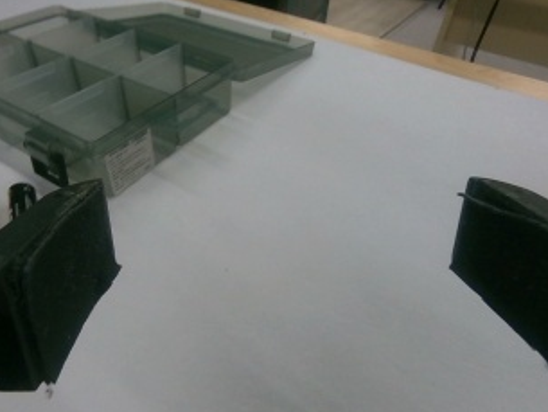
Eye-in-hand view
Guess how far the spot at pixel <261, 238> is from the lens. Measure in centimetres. Roughly 20.8 centimetres from the viewpoint.
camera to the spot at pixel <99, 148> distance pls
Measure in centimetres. Somewhere near 19.8 centimetres.
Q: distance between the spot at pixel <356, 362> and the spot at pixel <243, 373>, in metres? approx 0.046 metres
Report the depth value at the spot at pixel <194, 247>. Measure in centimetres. It's 20.1 centimetres away.
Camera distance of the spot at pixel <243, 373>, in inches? Estimated at 6.0 inches.
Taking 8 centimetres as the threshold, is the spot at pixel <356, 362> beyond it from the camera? Yes.
